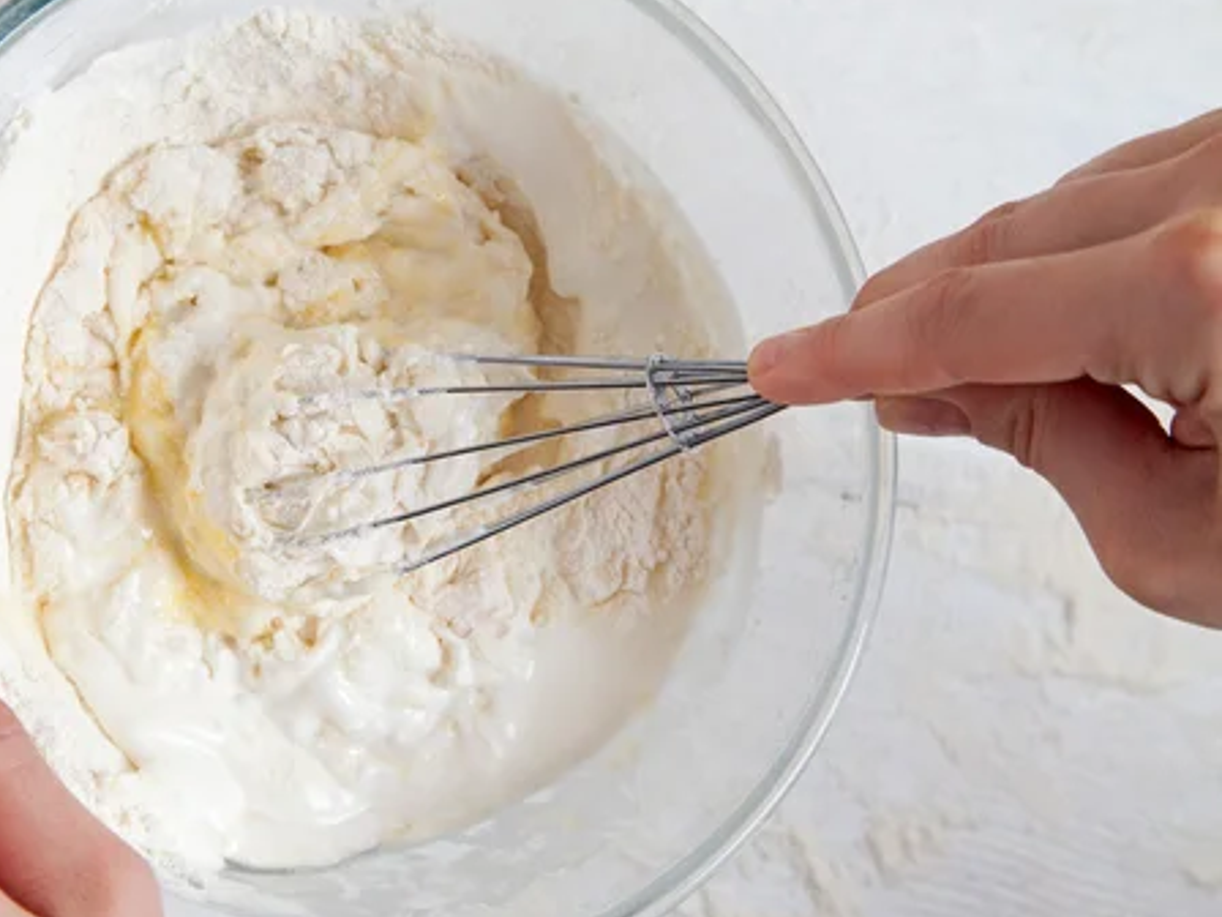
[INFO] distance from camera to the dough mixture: 16.0 inches.
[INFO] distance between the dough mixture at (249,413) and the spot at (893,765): 6.0 inches.
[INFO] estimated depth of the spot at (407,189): 16.7 inches.
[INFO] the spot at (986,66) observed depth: 17.8 inches.
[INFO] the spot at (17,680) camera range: 15.5 inches.
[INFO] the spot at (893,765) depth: 17.2 inches.
